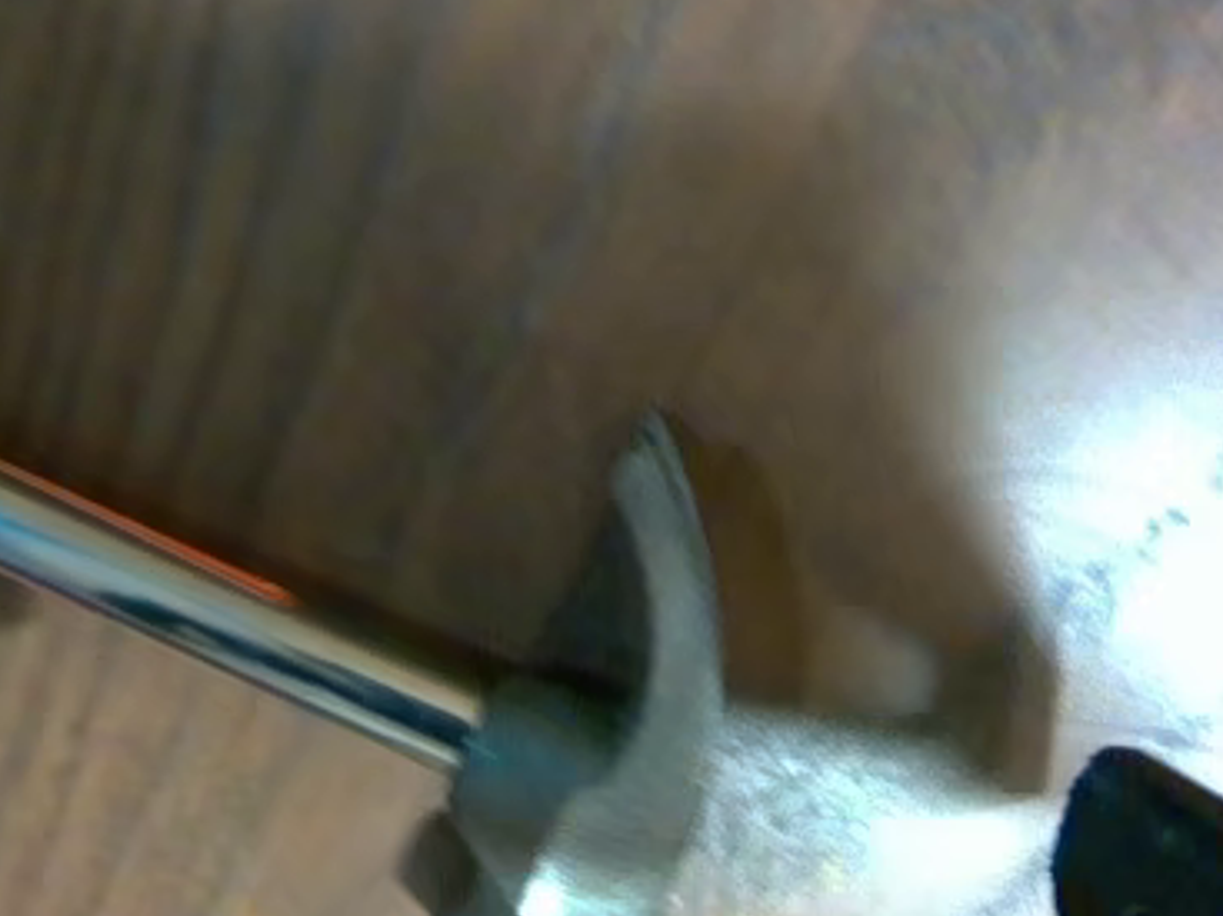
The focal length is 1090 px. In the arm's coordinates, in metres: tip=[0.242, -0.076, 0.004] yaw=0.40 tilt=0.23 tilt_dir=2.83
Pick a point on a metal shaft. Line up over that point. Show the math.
Metal shaft: pixel (391, 687)
Spot straight below the gripper: (464, 826)
Offset right in the image ~ -0.008 m
Offset up in the image ~ 0.010 m
Image right, in the arm's axes = (cos(yaw), sin(yaw)) = (cos(0.40), sin(0.40)) = (0.921, 0.389)
Image up, in the arm's axes = (-sin(yaw), cos(yaw)) = (-0.389, 0.921)
Move = offset right * image right + offset up * image up = -0.008 * (0.921, 0.389) + 0.010 * (-0.389, 0.921) = (-0.011, 0.006) m
New position = tip + move = (0.242, -0.076) + (-0.011, 0.006) = (0.231, -0.070) m
Length of the move = sqrt((-0.011)**2 + 0.006**2) = 0.013 m
Lined up to begin with (within 0.02 m)? 0.013 < 0.02, so yes
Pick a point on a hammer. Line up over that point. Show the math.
Hammer: pixel (571, 737)
Spot straight below the gripper: (464, 826)
Offset right in the image ~ 0.010 m
Offset up in the image ~ 0.009 m
Image right, in the arm's axes = (cos(yaw), sin(yaw)) = (cos(0.40), sin(0.40)) = (0.921, 0.389)
Image up, in the arm's axes = (-sin(yaw), cos(yaw)) = (-0.389, 0.921)
Move = offset right * image right + offset up * image up = 0.010 * (0.921, 0.389) + 0.009 * (-0.389, 0.921) = (0.006, 0.012) m
New position = tip + move = (0.242, -0.076) + (0.006, 0.012) = (0.248, -0.064) m
Length of the move = sqrt(0.006**2 + 0.012**2) = 0.013 m
Lined up to begin with (within 0.02 m)? 0.013 < 0.02, so yes
